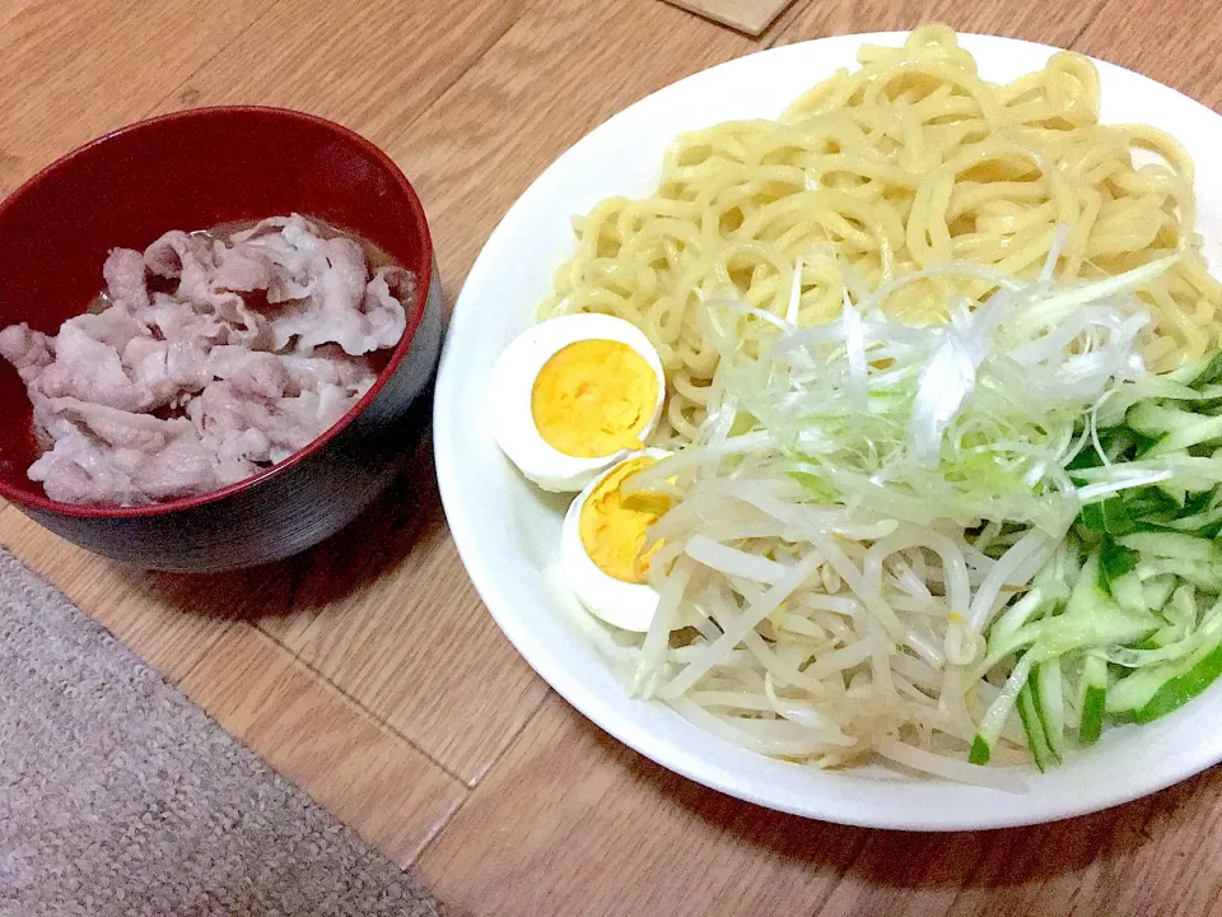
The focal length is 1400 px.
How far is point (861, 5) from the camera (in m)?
0.496
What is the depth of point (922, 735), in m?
0.349
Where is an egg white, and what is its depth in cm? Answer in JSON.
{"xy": [593, 578], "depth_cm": 36.8}
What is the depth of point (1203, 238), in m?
0.402
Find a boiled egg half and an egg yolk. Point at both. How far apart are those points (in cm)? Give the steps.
Boiled egg half: at (614, 545), depth ~ 37.1 cm
Egg yolk: at (621, 525), depth ~ 37.3 cm
Difference in the image plane ~ 0.6 cm
Depth difference = 37.3 - 37.1 = 0.2 cm
Straight-line distance = sqrt(difference in the image plane**2 + depth difference**2) = sqrt(0.6**2 + 0.2**2) = 0.6 cm
